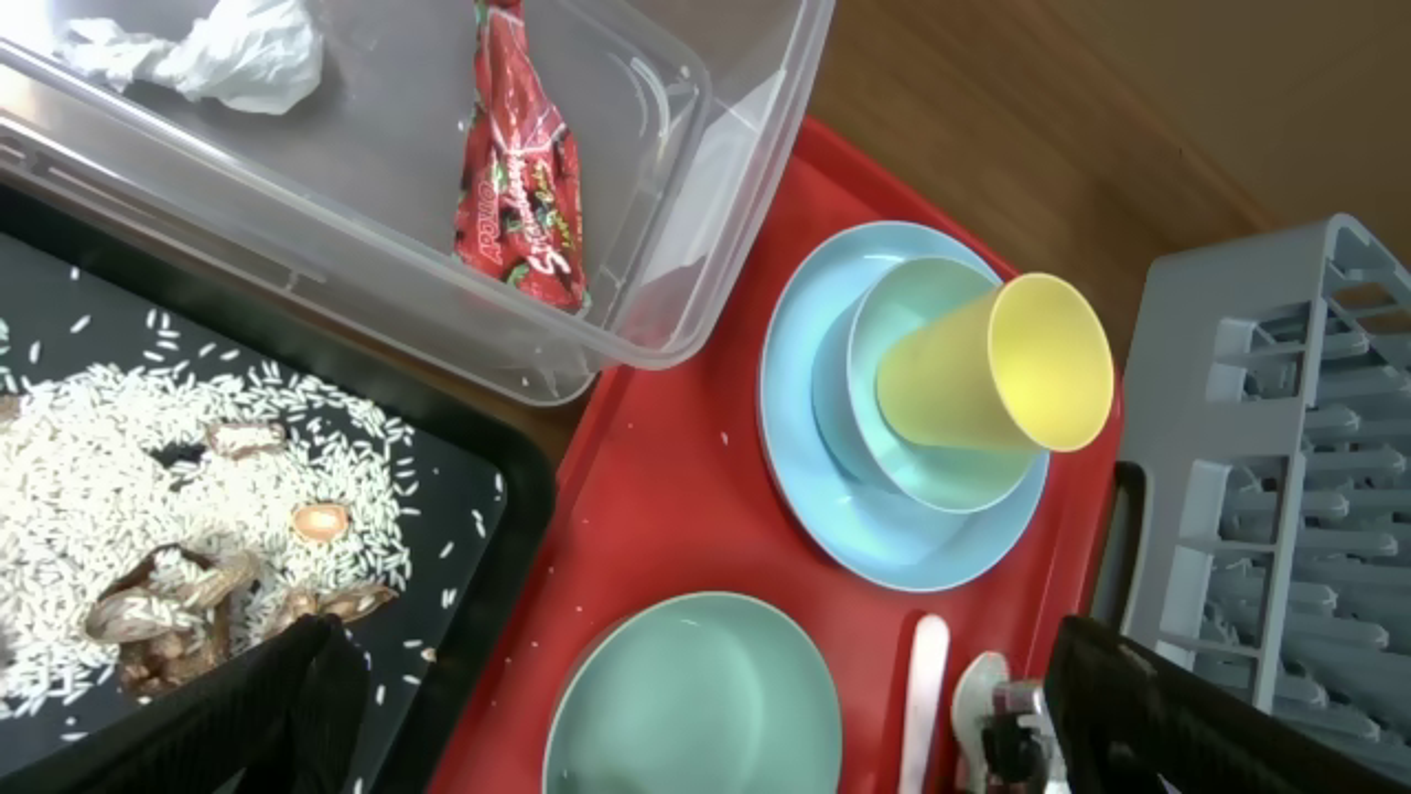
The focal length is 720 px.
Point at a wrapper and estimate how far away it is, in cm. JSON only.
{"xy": [519, 164], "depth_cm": 29.5}
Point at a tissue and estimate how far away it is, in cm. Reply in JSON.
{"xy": [210, 51], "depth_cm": 23.8}
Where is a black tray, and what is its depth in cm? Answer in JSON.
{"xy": [133, 287], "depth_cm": 24.2}
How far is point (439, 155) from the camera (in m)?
0.295
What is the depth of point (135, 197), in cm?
24.3
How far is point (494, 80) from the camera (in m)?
0.295
